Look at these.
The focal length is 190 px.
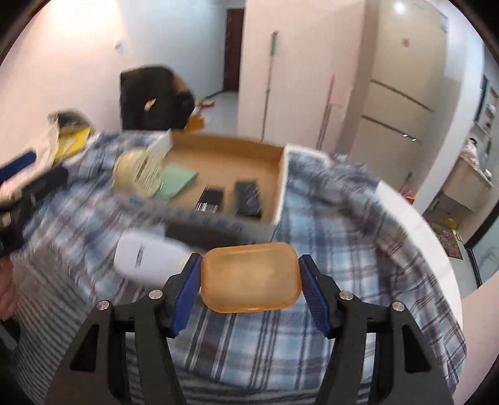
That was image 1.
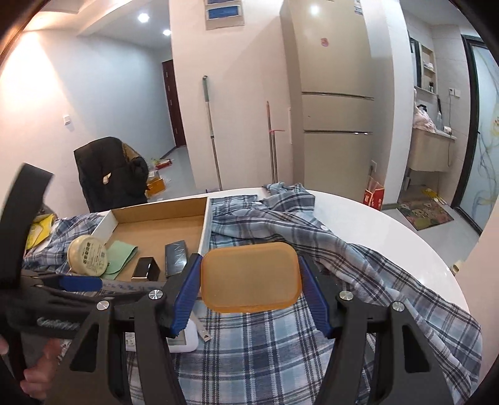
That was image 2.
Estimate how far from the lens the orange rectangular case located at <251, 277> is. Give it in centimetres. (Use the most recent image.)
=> 10.1 cm.
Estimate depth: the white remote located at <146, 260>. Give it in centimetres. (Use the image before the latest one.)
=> 13.5 cm.
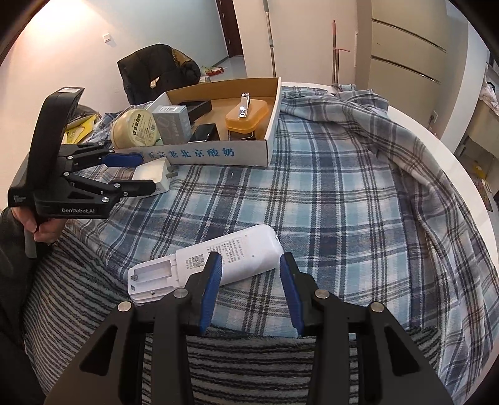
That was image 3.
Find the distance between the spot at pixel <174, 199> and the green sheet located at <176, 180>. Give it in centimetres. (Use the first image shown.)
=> 3.6 cm.
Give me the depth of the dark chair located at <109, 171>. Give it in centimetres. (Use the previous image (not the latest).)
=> 120.5 cm.
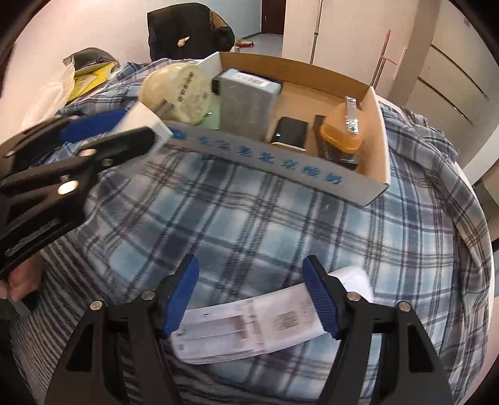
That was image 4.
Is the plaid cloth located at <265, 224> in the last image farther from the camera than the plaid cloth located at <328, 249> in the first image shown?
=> No.
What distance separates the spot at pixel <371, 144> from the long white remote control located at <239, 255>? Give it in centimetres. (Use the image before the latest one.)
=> 22.1 cm.
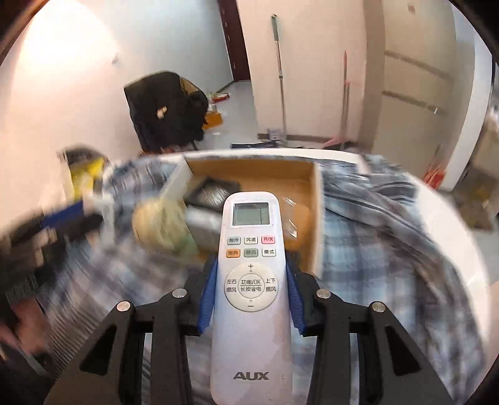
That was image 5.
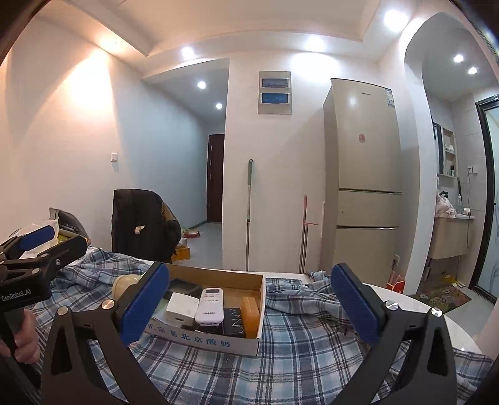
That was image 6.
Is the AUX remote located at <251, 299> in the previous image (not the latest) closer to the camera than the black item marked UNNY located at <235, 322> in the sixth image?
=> Yes.
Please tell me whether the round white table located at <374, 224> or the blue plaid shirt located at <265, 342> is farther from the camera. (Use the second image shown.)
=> The round white table.
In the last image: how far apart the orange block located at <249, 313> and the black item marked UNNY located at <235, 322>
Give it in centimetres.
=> 2.8 cm.
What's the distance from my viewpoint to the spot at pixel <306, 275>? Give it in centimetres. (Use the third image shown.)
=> 9.7 cm.
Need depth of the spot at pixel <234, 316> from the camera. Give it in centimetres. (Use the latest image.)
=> 27.0 cm.
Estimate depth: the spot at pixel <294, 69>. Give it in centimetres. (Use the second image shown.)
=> 100.6 cm.
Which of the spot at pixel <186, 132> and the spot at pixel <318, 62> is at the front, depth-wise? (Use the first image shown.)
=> The spot at pixel <186, 132>.
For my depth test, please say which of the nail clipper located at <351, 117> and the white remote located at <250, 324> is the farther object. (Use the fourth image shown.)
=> The nail clipper.
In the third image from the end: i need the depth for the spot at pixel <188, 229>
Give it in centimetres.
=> 14.4 cm.
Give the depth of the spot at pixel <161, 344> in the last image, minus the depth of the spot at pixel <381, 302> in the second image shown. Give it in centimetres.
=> 5.2 cm.
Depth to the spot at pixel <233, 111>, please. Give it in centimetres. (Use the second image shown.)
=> 146.1 cm.
